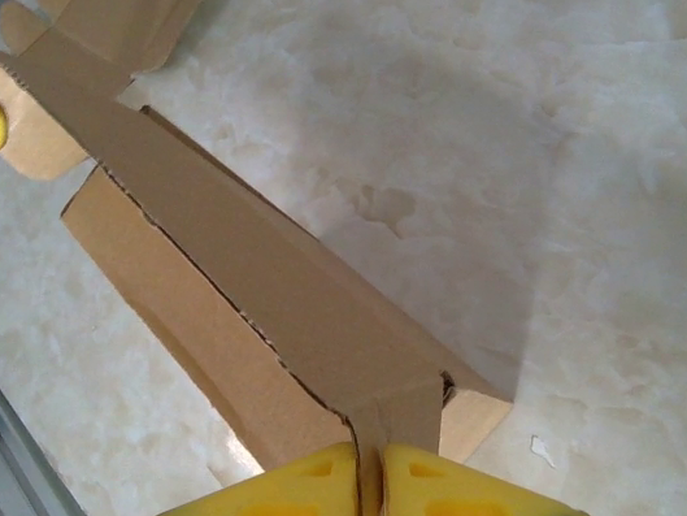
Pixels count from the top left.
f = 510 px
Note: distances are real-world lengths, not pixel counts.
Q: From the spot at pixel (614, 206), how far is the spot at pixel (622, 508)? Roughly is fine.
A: 6 in
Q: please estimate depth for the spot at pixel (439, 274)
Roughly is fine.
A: 11 in
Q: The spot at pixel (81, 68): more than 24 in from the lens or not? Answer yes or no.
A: No
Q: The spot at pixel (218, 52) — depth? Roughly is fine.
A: 16 in
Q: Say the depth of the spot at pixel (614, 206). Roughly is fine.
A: 10 in
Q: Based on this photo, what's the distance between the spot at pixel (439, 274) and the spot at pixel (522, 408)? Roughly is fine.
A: 3 in
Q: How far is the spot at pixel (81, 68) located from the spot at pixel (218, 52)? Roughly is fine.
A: 6 in
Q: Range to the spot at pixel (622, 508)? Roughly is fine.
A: 9 in
